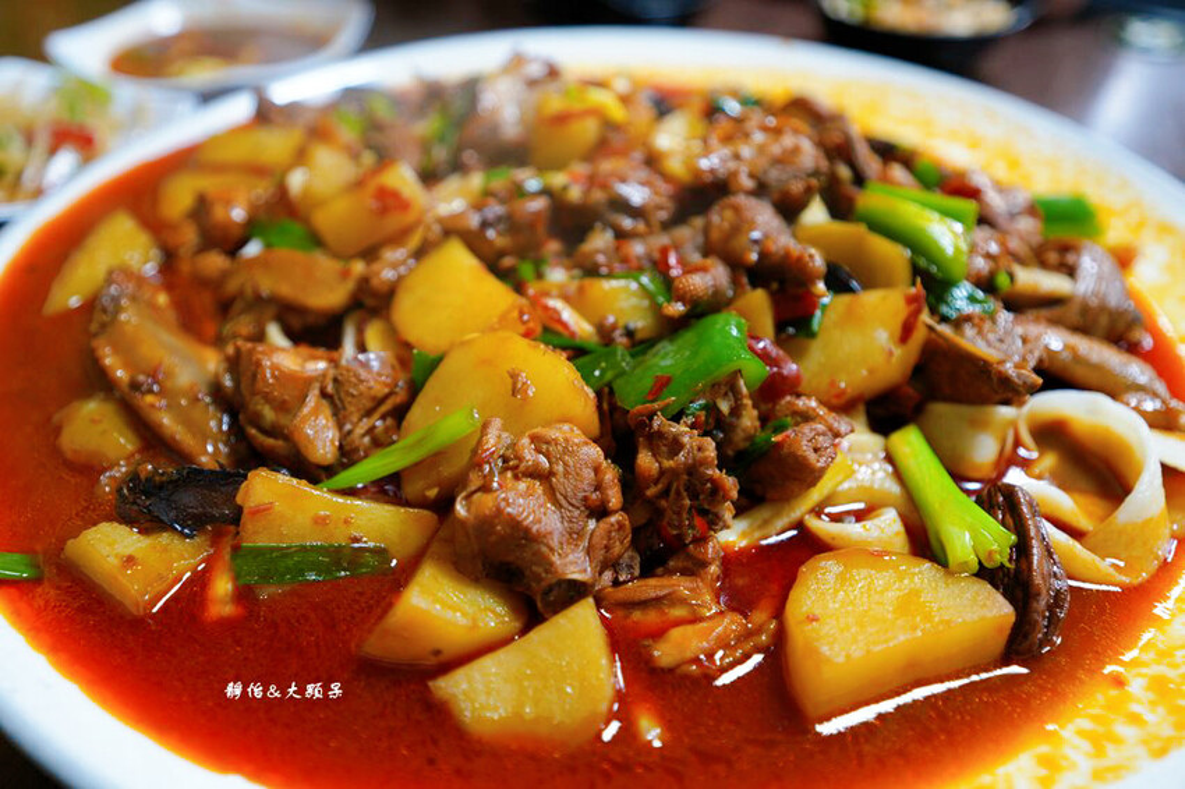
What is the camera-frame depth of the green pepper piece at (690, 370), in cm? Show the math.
Opposite edges: (614, 399), (756, 354)
Physical size across the view ≈ 4.5 cm
Size in the image = √((756 - 614)² + (399 - 354)²) = 149 px
Focal length ≈ 920 px
Depth = focal length · physical size / size in the image = 920 · 4.5 / 149 = 27.8 cm
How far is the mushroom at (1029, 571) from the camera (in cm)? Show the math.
Opposite edges: (996, 482), (1045, 652)
Physical size across the view ≈ 4.8 cm
Size in the image = √((1045 - 996)² + (652 - 482)²) = 177 px
Depth = focal length · physical size / size in the image = 920 · 4.8 / 177 = 24.9 cm
